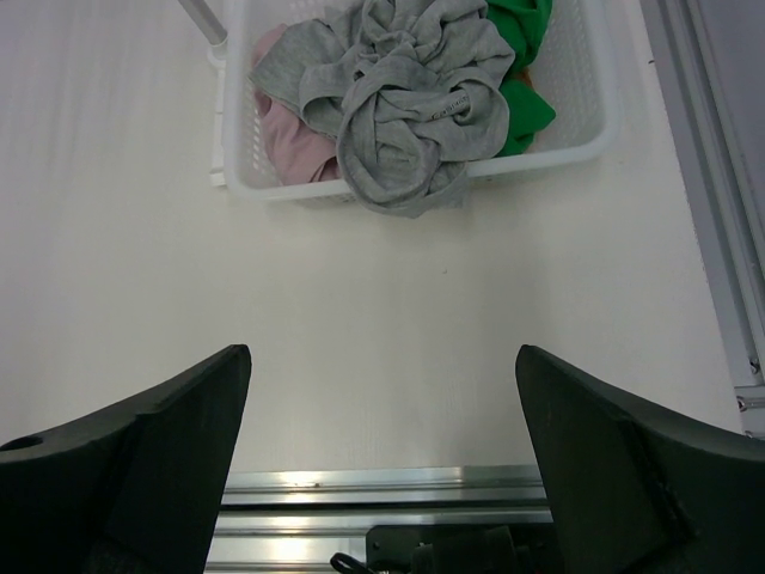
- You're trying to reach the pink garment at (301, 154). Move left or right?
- left
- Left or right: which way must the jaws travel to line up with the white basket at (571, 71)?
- right
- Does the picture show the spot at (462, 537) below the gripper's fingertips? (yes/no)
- yes
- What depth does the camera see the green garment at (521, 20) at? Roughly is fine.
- 15 inches
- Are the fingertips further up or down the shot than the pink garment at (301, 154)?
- down
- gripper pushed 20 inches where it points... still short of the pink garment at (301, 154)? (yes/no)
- no
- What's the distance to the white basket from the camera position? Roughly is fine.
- 17 inches
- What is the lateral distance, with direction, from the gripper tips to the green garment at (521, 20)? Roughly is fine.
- 5 inches right
